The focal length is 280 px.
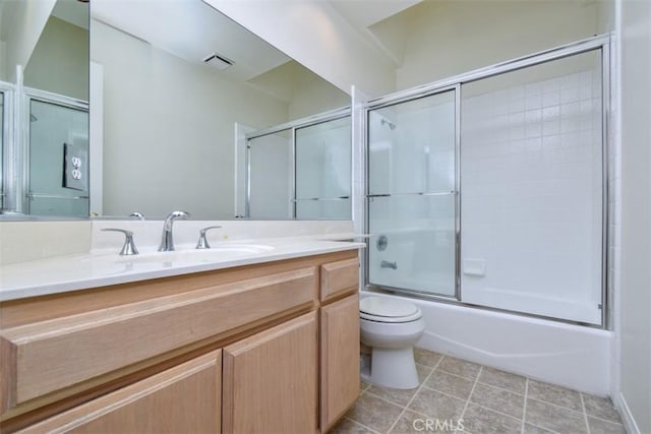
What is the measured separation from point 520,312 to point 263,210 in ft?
5.48

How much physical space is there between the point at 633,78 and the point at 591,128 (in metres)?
1.14

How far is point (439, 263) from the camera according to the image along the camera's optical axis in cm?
248

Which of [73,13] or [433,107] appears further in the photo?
[433,107]

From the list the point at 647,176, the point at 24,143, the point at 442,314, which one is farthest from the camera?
the point at 442,314

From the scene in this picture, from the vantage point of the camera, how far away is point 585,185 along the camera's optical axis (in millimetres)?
2152

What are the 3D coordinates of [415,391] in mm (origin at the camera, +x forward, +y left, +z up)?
(1467, -464, -901)

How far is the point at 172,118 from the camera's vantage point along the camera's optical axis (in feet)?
4.03

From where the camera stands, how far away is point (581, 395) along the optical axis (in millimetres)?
1425

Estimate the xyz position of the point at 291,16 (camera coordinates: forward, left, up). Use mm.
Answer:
(1767, 211, 1243)

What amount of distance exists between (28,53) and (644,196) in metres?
2.13

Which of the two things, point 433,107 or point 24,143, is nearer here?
point 24,143

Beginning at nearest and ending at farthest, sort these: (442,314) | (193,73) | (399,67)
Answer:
(193,73) → (442,314) → (399,67)

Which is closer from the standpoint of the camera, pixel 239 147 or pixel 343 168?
pixel 239 147

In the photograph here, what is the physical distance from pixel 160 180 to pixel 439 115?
2261 millimetres

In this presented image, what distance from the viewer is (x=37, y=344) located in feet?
1.48

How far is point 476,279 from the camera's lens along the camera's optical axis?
100 inches

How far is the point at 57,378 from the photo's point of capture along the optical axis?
0.47 metres

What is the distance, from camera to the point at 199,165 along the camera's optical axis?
1329mm

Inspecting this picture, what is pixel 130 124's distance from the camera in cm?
110

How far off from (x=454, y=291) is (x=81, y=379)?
226 centimetres

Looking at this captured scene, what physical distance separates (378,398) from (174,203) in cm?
134

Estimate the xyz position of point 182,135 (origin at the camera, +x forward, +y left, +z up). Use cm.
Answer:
(126, 63, 36)
